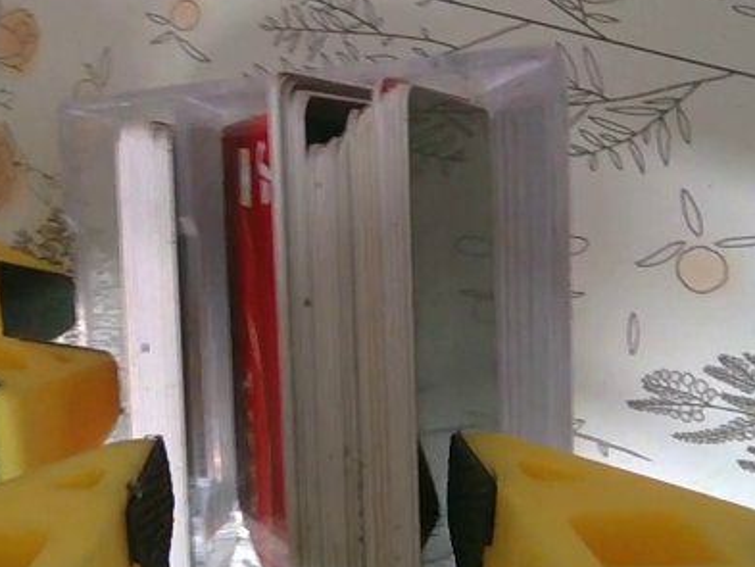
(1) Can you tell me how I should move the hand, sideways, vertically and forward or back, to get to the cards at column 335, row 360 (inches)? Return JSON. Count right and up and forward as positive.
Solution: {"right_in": 0.1, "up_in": 0.5, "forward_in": 0.2}
